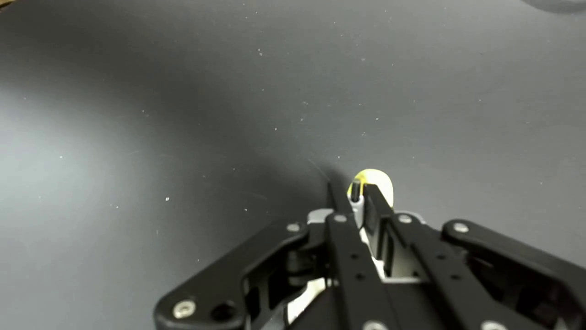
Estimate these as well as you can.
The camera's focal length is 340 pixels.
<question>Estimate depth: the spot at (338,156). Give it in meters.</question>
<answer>0.279m</answer>
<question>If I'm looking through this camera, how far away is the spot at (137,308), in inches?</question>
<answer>9.3in</answer>
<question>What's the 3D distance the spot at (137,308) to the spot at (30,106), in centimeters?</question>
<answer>17.6cm</answer>
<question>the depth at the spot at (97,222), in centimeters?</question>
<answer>24.7cm</answer>
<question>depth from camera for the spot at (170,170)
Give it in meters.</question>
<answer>0.261m</answer>
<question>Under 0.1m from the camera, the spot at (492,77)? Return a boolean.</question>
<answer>false</answer>
